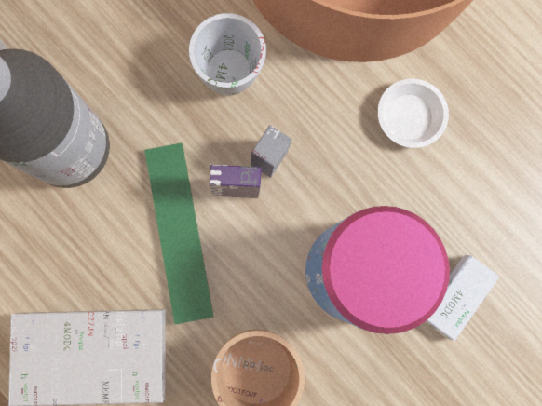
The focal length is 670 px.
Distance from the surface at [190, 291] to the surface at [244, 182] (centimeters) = 9.9
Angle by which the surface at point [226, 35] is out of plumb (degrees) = 10
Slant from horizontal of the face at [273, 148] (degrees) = 0
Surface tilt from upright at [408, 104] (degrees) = 90
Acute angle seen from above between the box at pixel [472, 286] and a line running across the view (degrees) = 53
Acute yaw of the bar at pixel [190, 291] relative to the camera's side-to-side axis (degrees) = 79
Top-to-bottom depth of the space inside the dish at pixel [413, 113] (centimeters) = 1.2
